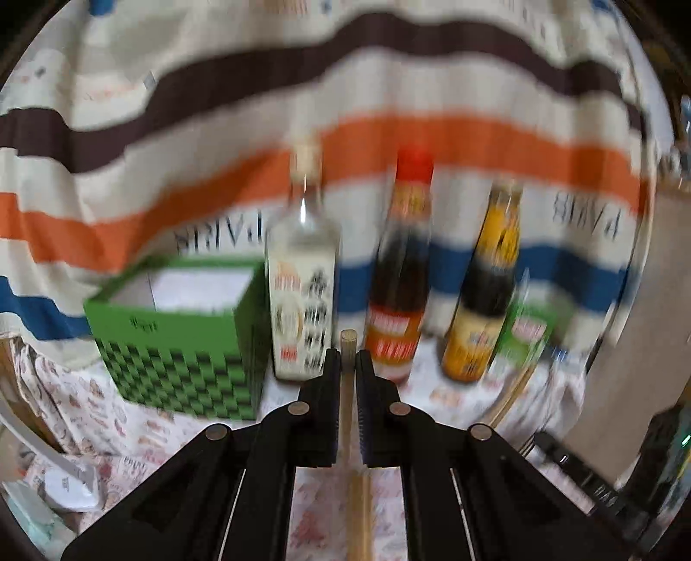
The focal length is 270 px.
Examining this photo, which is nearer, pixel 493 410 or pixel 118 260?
pixel 118 260

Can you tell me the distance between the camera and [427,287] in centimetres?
26.1

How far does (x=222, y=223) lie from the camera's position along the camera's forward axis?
0.292 metres

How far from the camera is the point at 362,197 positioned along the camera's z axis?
232mm

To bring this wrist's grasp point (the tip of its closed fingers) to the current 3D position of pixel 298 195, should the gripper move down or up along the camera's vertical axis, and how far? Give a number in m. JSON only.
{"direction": "up", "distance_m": 0.113}

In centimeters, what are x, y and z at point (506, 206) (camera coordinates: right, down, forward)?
(16.2, -8.1, 21.9)

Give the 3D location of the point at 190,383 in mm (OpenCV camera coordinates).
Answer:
(-152, 95, 219)

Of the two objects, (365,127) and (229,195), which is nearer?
(365,127)

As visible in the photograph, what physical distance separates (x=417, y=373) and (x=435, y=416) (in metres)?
0.077

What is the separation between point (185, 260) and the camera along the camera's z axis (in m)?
0.297

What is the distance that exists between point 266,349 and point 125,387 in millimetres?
189

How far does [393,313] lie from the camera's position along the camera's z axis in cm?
25.5

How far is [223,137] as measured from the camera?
8.20 inches

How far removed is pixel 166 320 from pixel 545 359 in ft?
1.711

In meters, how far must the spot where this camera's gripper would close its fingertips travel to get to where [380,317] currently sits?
0.137

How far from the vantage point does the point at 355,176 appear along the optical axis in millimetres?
224

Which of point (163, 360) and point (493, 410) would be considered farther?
point (493, 410)

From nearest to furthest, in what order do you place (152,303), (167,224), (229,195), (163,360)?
(163,360) → (167,224) → (229,195) → (152,303)

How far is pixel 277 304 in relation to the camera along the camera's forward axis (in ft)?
0.767

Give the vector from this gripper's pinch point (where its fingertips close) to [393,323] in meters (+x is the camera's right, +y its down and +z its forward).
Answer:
(0.050, 0.000, 0.129)

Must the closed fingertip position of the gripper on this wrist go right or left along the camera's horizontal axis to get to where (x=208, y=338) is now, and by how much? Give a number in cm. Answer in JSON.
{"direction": "left", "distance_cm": 11.2}

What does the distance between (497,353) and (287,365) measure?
27.2 cm

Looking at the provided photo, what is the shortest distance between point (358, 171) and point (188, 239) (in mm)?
222

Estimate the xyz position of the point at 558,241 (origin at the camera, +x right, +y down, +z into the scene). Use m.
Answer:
(0.291, -0.064, 0.270)

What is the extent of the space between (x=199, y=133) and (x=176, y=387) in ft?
0.822

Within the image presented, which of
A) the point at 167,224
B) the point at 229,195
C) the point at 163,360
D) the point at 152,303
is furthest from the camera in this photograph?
the point at 152,303

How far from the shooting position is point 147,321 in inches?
7.18
